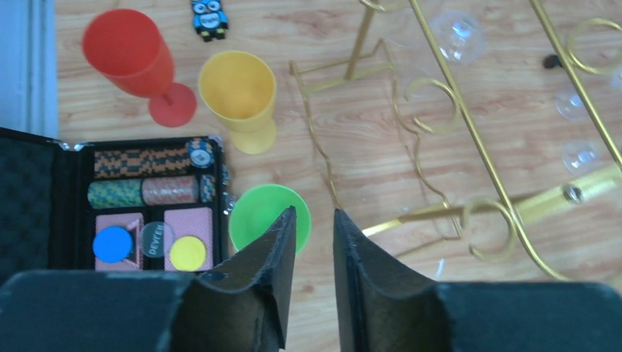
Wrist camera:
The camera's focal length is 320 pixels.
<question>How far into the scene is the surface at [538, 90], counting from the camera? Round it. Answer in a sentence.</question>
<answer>The camera is 0.57 metres from the surface at [538, 90].</answer>
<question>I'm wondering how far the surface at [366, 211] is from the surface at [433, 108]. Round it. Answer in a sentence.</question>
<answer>I'd say 0.22 metres.</answer>
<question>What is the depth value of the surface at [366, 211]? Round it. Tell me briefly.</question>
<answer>Maybe 0.50 metres.</answer>
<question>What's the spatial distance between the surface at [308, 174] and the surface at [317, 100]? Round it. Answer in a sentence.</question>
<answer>I'd say 0.13 metres.</answer>
